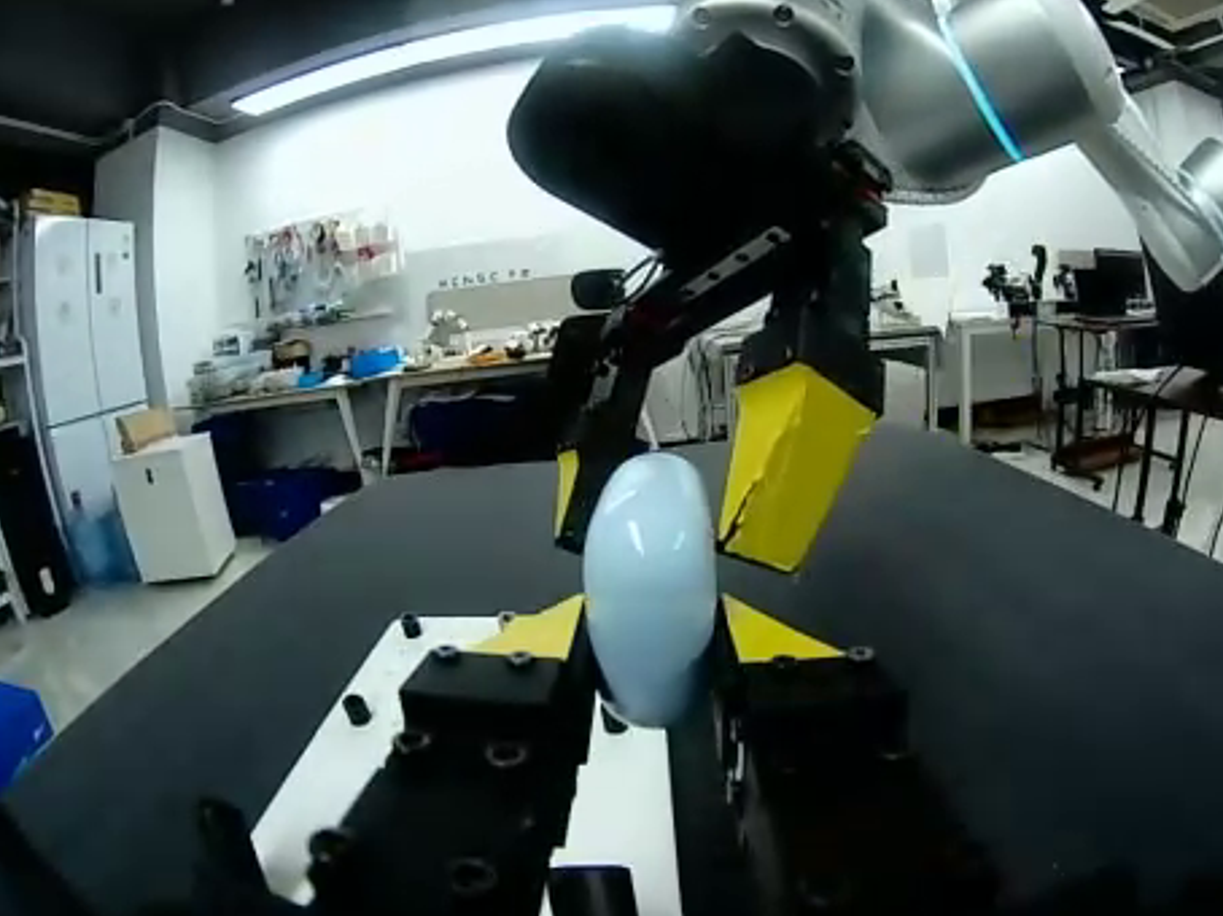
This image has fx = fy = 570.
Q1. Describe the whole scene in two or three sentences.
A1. Two robot grippers with yellow parts on their fingers meet around a glossy pale blue object above a dark table. A silver robot arm reaches in from the upper right. Behind it is a workshop with cluttered benches, tools hanging on a white wall, and a tall white cabinet on the left.

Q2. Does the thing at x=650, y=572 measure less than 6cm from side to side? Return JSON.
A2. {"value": true}

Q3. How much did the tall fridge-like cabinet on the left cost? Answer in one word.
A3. Unknown

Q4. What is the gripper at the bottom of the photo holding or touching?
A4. It is holding a smooth, shiny, pale blue rounded object between its fingers.

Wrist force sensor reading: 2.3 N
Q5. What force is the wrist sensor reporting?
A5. 2.3 N

